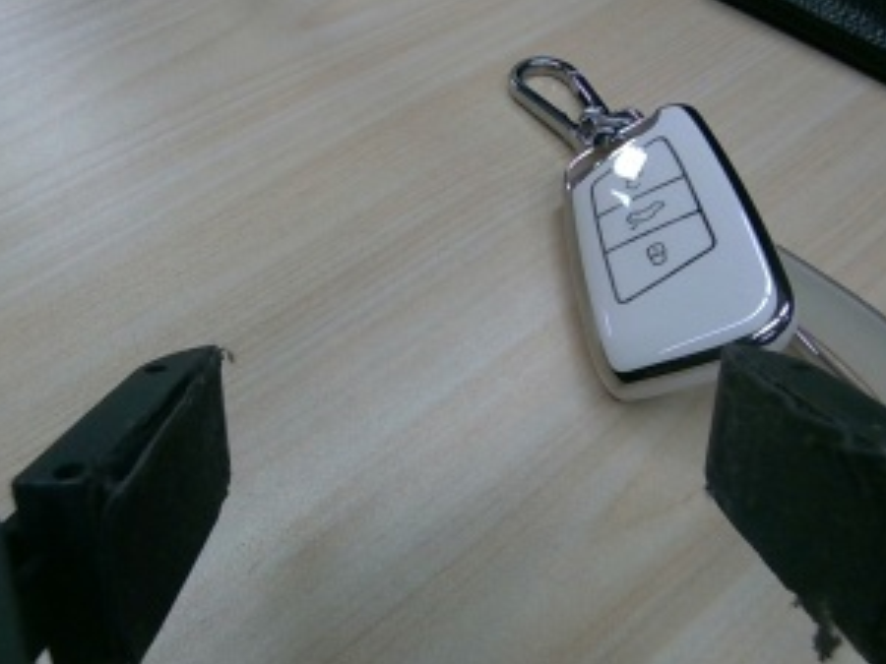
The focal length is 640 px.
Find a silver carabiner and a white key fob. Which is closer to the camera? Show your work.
Silver carabiner: pixel (577, 134), depth ~ 17.6 cm
White key fob: pixel (683, 281), depth ~ 13.0 cm
Compare the depths: 13.0 < 17.6
Closer to the camera: white key fob
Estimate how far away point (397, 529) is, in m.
0.129
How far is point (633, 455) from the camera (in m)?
0.135
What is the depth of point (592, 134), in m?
0.172
